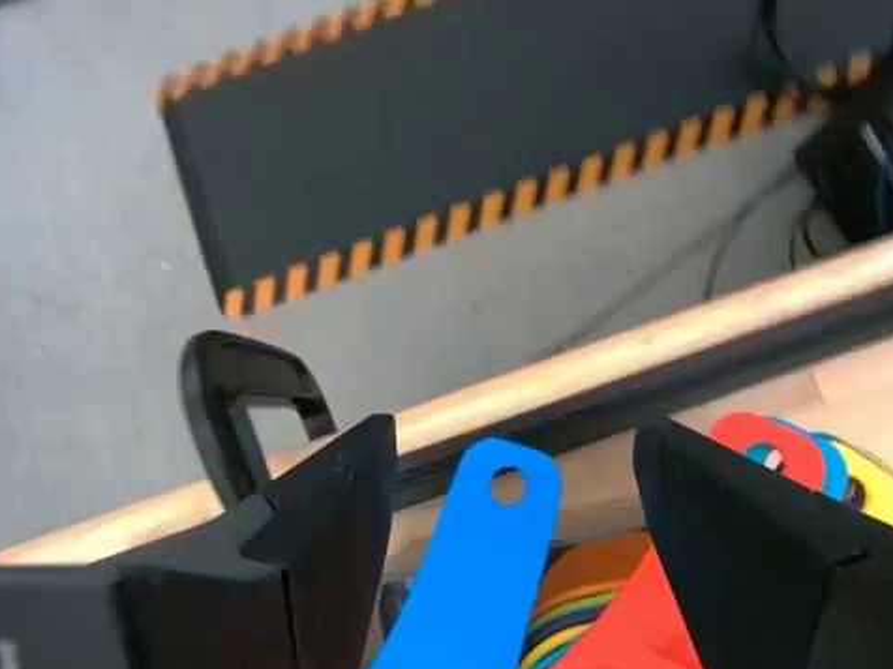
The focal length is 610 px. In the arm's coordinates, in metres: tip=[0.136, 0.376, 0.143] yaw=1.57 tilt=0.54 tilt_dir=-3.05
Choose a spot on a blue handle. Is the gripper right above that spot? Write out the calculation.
Blue handle: pixel (481, 544)
Spot straight below the gripper: (515, 452)
Error right in the picture ~ -0.010 m
Error up in the picture ~ -0.025 m
Picture right, in the arm's axes = (cos(yaw), sin(yaw)) = (cos(1.57), sin(1.57)) = (0.001, 1.000)
Picture up, in the arm's axes = (-sin(yaw), cos(yaw)) = (-1.000, 0.001)
Move = error right * picture right + error up * picture up = -0.010 * (0.001, 1.000) + (-0.025) * (-1.000, 0.001) = (0.025, -0.010) m
New position = tip + move = (0.136, 0.376) + (0.025, -0.010) = (0.161, 0.366) m
Length of the move = sqrt(0.025**2 + (-0.010)**2) = 0.027 m
Lined up (within 0.02 m)? 0.027 >= 0.02, so no
